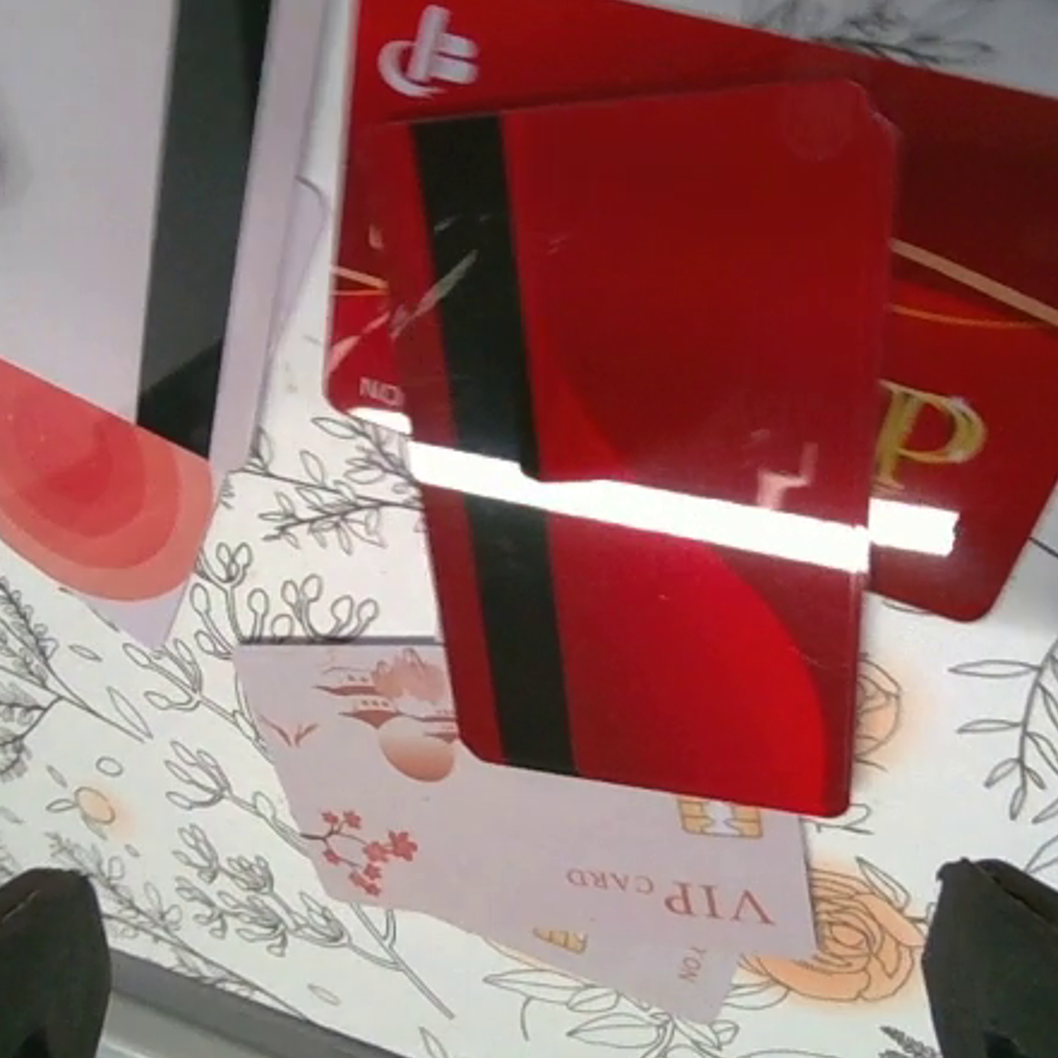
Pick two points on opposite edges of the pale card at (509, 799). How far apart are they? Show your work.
Physical size: about 8.8 cm
Edges: (263, 742), (805, 869)
Apparent size = sqrt((805 - 263)^2 + (869 - 742)^2) = 557 px
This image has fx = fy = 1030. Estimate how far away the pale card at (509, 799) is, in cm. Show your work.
Depth = focal length * physical size / apparent size = 1030 * 8.8 / 557 = 16.3 cm
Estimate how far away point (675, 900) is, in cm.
15.4
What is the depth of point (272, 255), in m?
0.128
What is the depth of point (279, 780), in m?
0.176
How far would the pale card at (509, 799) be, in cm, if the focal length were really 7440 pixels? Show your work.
Depth = focal length * physical size / apparent size = 7440 * 8.8 / 557 = 117.5 cm
